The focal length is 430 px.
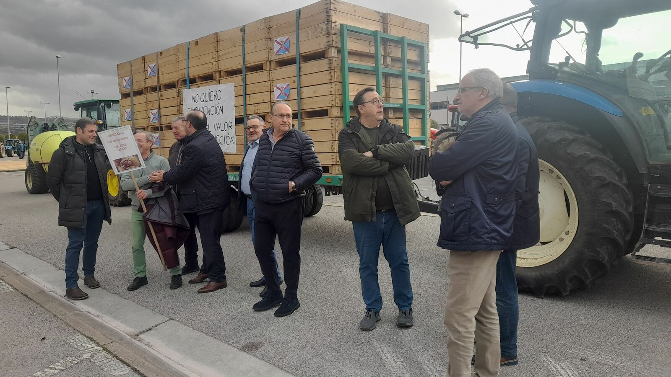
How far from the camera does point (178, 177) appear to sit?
425 centimetres

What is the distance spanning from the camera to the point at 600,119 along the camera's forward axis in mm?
3721

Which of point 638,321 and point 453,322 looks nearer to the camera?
point 453,322

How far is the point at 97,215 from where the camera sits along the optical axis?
4535mm

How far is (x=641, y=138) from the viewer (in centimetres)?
351

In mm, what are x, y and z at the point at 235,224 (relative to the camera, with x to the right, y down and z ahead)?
(-1640, 595, 7008)

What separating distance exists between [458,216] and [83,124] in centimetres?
399

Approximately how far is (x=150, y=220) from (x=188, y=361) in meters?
1.90

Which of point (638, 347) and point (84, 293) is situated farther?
point (84, 293)

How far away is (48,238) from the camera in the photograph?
699 cm

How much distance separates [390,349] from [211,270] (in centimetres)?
221

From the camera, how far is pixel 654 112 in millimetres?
3506

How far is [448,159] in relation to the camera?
7.51ft

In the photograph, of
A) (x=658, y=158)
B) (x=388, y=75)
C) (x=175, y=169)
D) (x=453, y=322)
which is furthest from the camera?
(x=388, y=75)

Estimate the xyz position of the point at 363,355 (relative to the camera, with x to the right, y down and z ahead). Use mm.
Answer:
(193, 1158, 2961)

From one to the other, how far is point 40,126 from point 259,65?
13.7 metres

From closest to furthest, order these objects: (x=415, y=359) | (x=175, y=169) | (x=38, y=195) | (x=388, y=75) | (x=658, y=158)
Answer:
1. (x=415, y=359)
2. (x=658, y=158)
3. (x=175, y=169)
4. (x=388, y=75)
5. (x=38, y=195)

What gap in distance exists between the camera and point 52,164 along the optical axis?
426 centimetres

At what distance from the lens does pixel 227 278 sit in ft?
15.8

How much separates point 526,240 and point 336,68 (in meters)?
3.48

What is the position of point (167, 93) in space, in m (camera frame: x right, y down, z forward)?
(-2.99, -1.69, 7.59)

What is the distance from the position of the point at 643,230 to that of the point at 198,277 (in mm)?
4244
